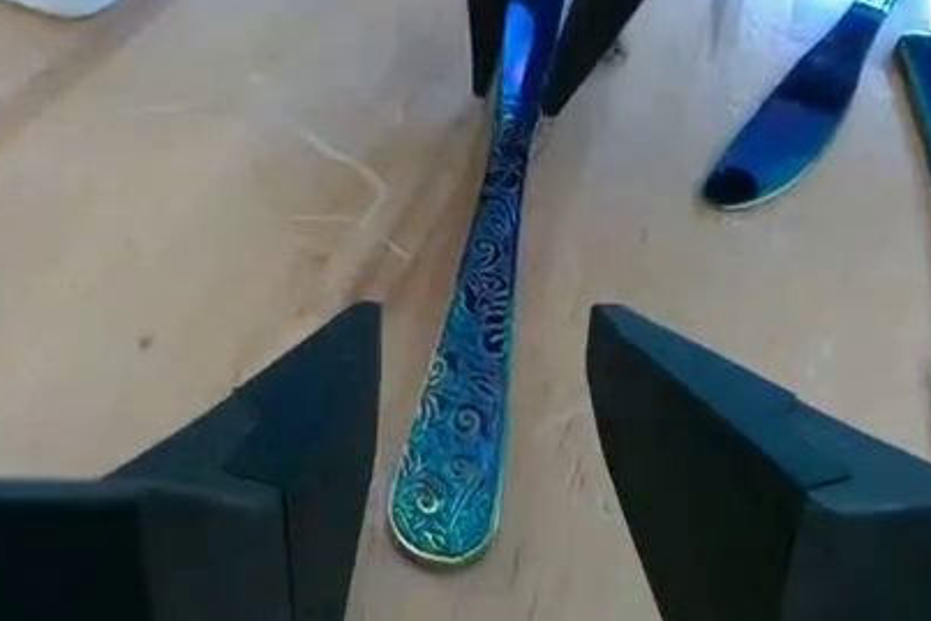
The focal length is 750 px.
Before approaching the blue knife blade located at (802, 114), the arm must first move 10.3cm to the right and 1.0cm up.
Projected onto the approach axis, the distance from the fingertips to the blue knife blade located at (802, 114) comes to 11.0cm.
